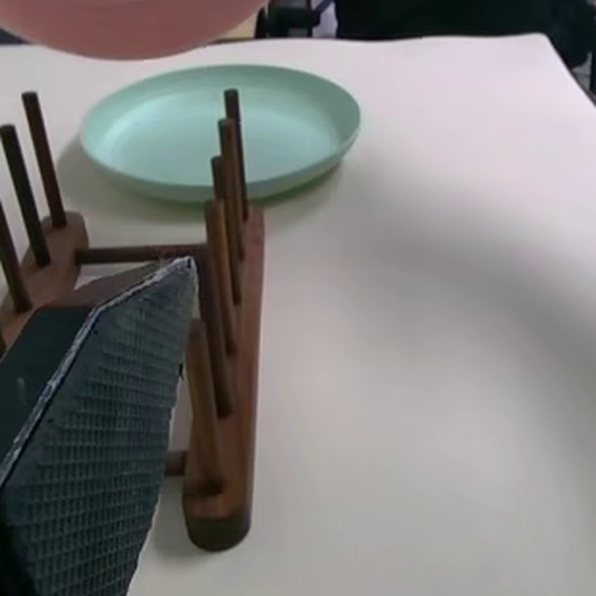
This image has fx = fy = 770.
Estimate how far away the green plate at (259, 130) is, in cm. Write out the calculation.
True span ≈ 18.7 cm
Opposite edges: (82, 141), (359, 125)
Span in the image = √((359 − 82)² + (141 − 125)²) = 277 px
Depth = focal length × true span ÷ span in the image = 770 × 18.7 ÷ 277 = 52.0 cm
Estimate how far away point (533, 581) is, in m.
0.267
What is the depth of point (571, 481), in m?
0.305
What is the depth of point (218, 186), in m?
0.335
